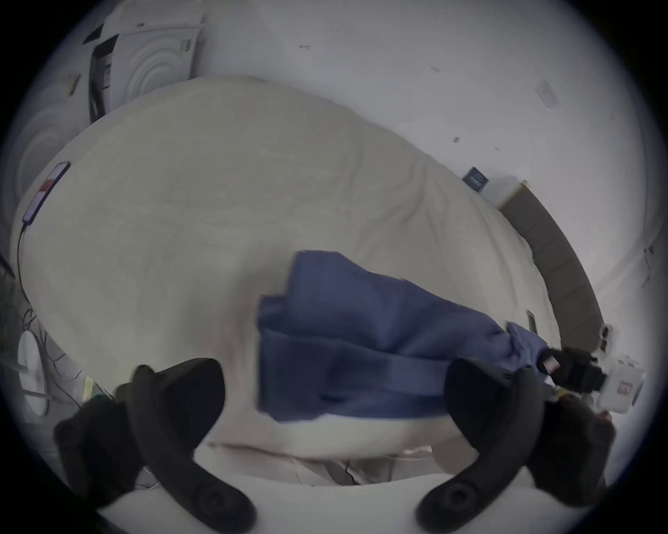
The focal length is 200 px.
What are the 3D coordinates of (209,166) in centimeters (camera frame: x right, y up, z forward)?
(-17.6, 14.4, 22.0)

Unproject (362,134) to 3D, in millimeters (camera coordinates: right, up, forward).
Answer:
(87, 414, 521)

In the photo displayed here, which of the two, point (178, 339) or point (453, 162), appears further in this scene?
point (453, 162)

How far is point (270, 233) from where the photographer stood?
20.7 centimetres

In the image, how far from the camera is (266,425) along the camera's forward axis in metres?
0.114

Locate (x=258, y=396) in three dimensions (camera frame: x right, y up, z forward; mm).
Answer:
(-58, -99, 124)

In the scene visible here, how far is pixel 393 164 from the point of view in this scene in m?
0.466

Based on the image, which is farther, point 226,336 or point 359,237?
point 359,237

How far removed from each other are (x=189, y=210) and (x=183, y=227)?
26 millimetres

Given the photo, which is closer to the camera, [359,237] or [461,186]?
[359,237]

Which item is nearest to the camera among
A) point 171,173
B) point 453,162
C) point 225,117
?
point 171,173

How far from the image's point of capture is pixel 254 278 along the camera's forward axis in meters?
0.175

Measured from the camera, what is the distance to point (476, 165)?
960 mm

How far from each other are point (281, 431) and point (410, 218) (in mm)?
365

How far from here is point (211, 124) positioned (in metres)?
0.272

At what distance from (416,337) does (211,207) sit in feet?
0.893

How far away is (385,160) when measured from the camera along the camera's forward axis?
460 millimetres

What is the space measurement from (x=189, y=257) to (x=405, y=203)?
37.2 cm

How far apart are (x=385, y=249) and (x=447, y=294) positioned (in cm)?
13.1

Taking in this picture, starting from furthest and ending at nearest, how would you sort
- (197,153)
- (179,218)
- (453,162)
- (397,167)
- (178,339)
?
(453,162), (397,167), (197,153), (179,218), (178,339)

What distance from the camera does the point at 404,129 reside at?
2.923 feet

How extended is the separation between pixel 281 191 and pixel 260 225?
0.068m

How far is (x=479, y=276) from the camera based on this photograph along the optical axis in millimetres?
374
